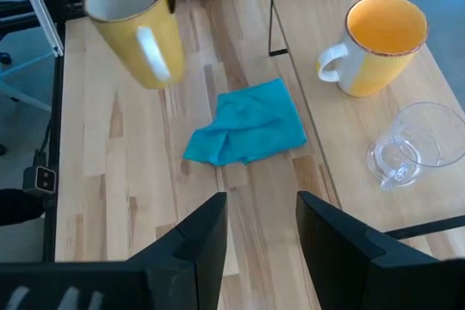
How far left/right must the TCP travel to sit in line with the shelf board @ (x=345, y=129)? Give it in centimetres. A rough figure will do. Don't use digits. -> Right by thirteen centimetres.
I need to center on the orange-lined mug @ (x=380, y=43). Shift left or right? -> Right.
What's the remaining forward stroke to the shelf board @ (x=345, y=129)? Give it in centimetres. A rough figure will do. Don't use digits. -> Twenty-seven centimetres.
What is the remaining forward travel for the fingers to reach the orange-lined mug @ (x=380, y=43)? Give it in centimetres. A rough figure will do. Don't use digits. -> Twenty-seven centimetres.
